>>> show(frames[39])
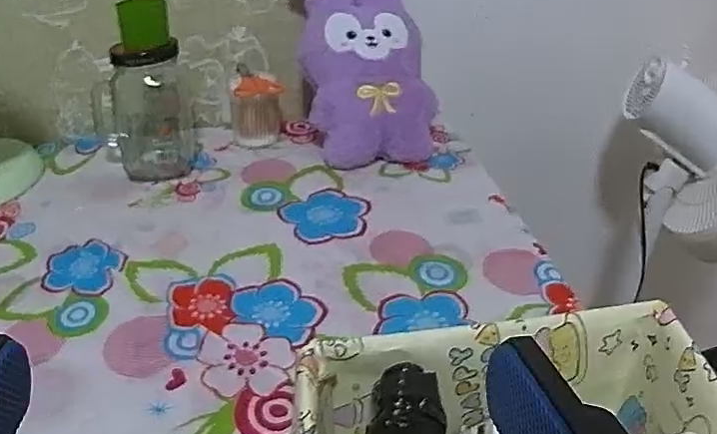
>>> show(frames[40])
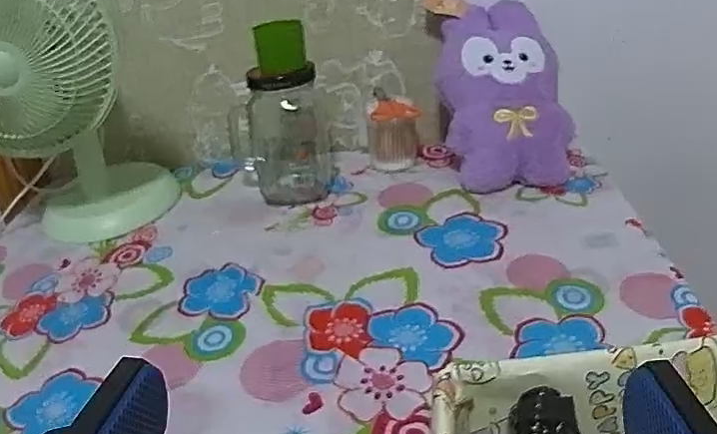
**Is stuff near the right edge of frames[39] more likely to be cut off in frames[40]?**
yes

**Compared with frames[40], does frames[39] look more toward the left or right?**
right

